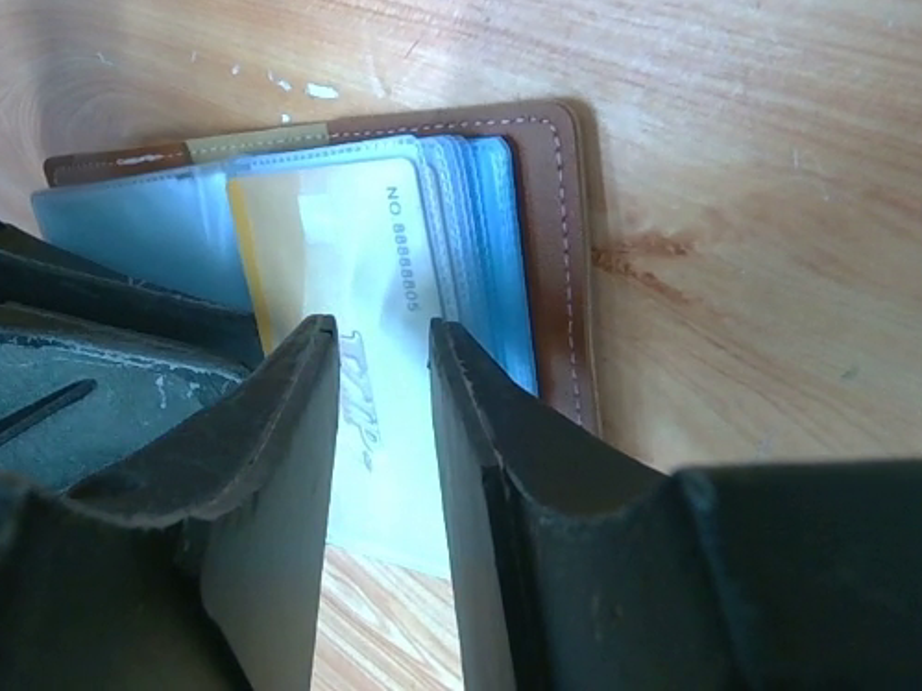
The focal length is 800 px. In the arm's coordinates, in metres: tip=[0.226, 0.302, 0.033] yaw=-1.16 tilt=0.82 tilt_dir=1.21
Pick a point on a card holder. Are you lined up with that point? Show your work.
Card holder: pixel (536, 126)
Spot straight below the gripper: (397, 320)
Offset right in the image ≈ 0.023 m
Offset up in the image ≈ 0.040 m
Image right, in the arm's axes = (cos(yaw), sin(yaw)) = (cos(-1.16), sin(-1.16)) = (0.399, -0.917)
Image up, in the arm's axes = (-sin(yaw), cos(yaw)) = (0.917, 0.399)
Move = offset right × image right + offset up × image up = 0.023 × (0.399, -0.917) + 0.040 × (0.917, 0.399) = (0.046, -0.005) m
New position = tip + move = (0.226, 0.302) + (0.046, -0.005) = (0.272, 0.297) m
Distance to move = √(0.046² + (-0.005)²) = 0.046 m
Lined up (within 0.02 m)? 0.046 ≥ 0.02, so no
